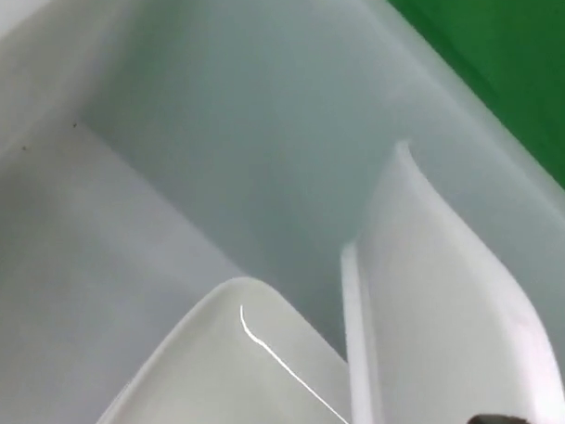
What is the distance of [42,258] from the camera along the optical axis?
0.36 meters

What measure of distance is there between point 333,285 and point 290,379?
0.06 meters

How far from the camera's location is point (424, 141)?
37.1 centimetres

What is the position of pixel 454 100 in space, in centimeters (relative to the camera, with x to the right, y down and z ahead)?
(7.2, -4.7, 36.3)

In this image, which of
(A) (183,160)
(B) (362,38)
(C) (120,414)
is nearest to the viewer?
(C) (120,414)

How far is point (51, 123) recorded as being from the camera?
38.9cm

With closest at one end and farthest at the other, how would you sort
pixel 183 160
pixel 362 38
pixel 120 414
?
1. pixel 120 414
2. pixel 362 38
3. pixel 183 160

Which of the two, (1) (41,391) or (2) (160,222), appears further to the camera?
(2) (160,222)

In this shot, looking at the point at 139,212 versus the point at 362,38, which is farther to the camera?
the point at 139,212

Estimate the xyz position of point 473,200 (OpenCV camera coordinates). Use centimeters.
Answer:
(8.5, -0.5, 38.0)

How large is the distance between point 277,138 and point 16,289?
13.5 centimetres

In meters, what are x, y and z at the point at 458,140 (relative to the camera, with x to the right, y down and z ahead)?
(0.076, -0.031, 0.368)

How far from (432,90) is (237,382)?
0.15 metres

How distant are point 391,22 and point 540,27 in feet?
0.26

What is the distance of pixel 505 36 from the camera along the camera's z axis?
1.311ft

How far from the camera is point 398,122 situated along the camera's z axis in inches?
14.56

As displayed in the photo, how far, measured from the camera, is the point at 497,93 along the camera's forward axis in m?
0.41

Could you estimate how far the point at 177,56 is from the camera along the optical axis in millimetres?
380

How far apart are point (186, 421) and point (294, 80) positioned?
154 millimetres

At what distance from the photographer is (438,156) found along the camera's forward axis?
14.67 inches

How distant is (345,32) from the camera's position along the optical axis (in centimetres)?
35.6

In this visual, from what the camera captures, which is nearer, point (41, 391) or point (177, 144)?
point (41, 391)

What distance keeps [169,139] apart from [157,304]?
0.263 feet
